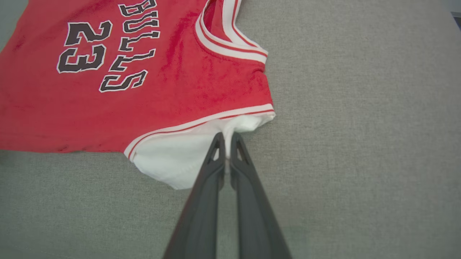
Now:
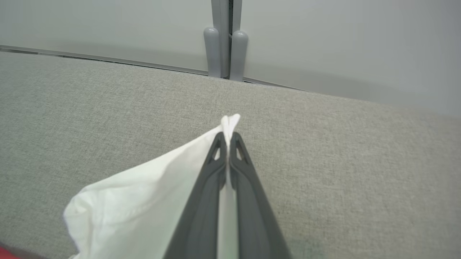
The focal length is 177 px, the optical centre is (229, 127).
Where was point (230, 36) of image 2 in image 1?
out of view
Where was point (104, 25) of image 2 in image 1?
out of view
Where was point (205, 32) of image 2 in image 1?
out of view
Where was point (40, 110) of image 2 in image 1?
out of view
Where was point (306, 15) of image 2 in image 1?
out of view
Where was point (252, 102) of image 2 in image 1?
out of view
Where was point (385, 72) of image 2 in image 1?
out of view
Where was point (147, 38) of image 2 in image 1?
out of view
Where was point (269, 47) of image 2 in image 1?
out of view
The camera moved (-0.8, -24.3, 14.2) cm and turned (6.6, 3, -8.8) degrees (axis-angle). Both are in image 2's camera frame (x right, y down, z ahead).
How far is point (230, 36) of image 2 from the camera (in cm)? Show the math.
Same point in image 1: out of view, so can't triangulate
Depth by eye ≈ 43.7 cm
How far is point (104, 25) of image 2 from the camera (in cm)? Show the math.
Same point in image 1: out of view, so can't triangulate
Depth by eye ≈ 45.4 cm
